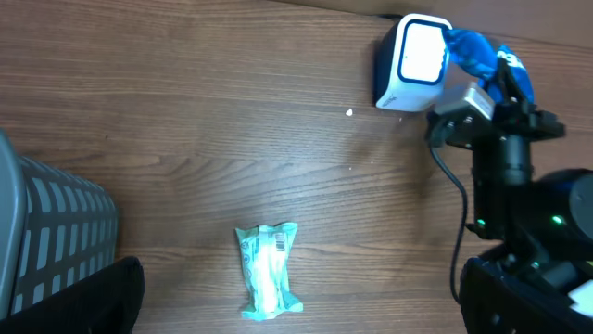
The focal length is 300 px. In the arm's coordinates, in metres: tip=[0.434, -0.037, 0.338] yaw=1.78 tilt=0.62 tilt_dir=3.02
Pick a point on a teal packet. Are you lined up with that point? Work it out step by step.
Teal packet: at (266, 240)
Spot straight below the gripper: (242, 220)
Offset right in the image ≈ 0.030 m
Offset up in the image ≈ -0.025 m
Image right, in the arm's axes = (cos(yaw), sin(yaw)) = (cos(1.78), sin(1.78)) = (-0.208, 0.978)
Image up, in the arm's axes = (-sin(yaw), cos(yaw)) = (-0.978, -0.208)
Move = offset right × image right + offset up × image up = 0.030 × (-0.208, 0.978) + (-0.025) × (-0.978, -0.208) = (0.018, 0.035) m
New position = tip + move = (0.434, -0.037) + (0.018, 0.035) = (0.452, -0.002) m
Length of the move = √(0.018² + 0.035²) = 0.039 m
Lined up (within 0.02 m)? 0.039 ≥ 0.02, so no
